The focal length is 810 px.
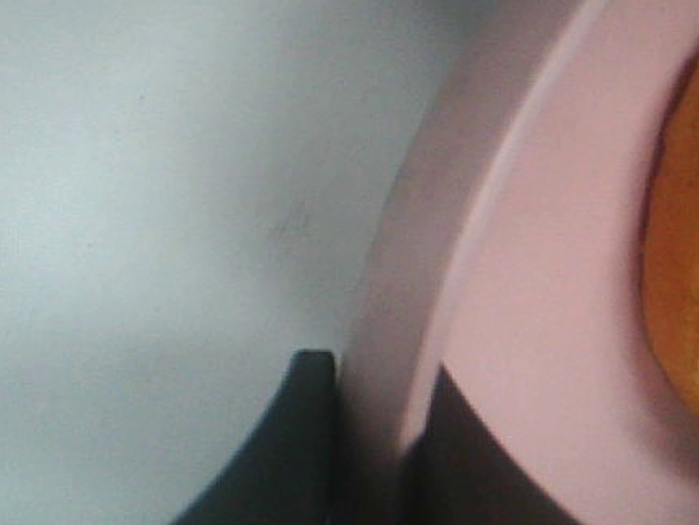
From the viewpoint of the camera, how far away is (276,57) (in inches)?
8.30

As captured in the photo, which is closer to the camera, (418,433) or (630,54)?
(418,433)

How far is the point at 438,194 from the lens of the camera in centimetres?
9.3

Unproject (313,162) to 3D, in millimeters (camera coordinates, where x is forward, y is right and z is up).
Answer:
(227, -10, 28)

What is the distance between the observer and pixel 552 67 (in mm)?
85

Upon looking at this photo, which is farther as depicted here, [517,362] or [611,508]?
[611,508]

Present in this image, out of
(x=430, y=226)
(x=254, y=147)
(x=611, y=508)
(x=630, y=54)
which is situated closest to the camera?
(x=430, y=226)

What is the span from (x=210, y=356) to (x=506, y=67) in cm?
15.3

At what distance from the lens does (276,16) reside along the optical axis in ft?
0.681

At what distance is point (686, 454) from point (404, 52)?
13.0cm

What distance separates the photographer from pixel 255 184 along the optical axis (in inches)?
8.59

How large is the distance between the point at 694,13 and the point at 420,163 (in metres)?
0.072

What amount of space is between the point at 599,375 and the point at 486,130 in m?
0.083

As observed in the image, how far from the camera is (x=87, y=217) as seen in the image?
194 millimetres

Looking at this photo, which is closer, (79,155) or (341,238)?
(79,155)

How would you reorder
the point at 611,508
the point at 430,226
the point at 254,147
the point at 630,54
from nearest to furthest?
the point at 430,226 < the point at 630,54 < the point at 611,508 < the point at 254,147

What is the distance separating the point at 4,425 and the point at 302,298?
8.4 centimetres

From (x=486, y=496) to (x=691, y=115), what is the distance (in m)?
0.093

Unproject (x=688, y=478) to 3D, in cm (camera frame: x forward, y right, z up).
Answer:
(17.4, 7.1, -4.5)

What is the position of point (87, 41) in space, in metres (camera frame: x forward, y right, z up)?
(0.183, -0.060, 0.051)

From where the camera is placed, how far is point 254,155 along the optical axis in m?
0.215

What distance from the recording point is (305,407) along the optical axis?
0.322 ft

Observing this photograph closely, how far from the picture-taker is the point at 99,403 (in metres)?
0.210
